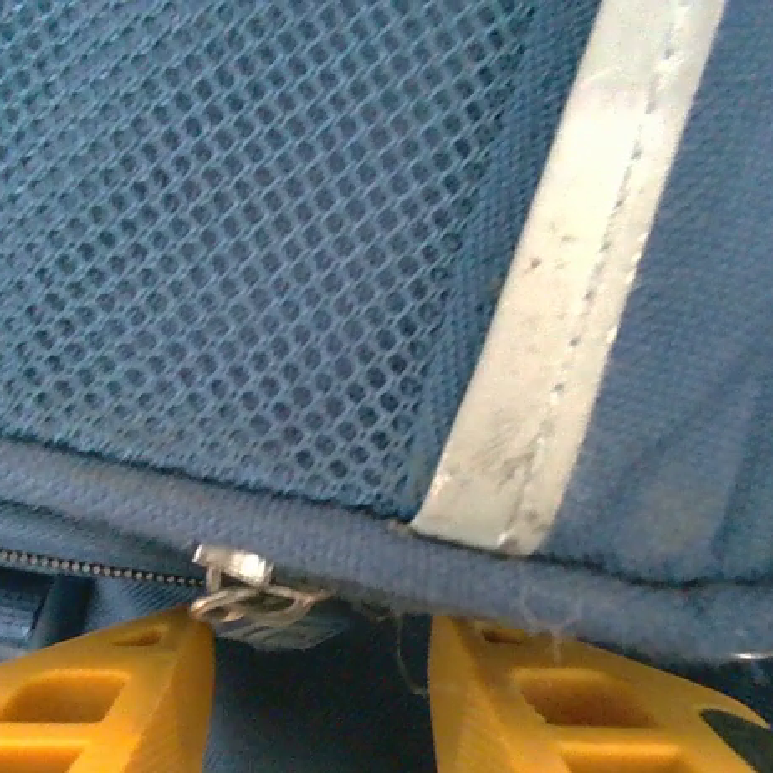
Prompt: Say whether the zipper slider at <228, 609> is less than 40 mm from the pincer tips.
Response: yes

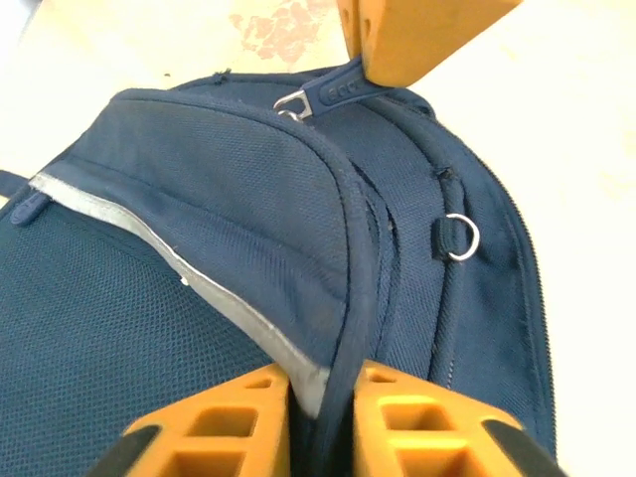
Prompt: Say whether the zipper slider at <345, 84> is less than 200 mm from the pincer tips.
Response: yes

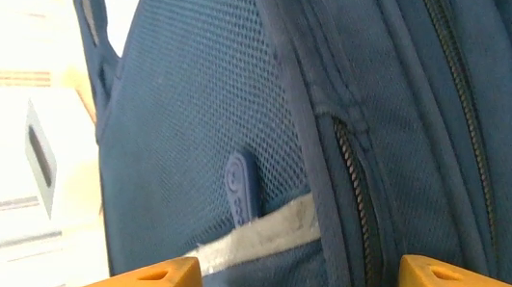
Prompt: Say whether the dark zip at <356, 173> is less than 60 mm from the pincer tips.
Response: yes

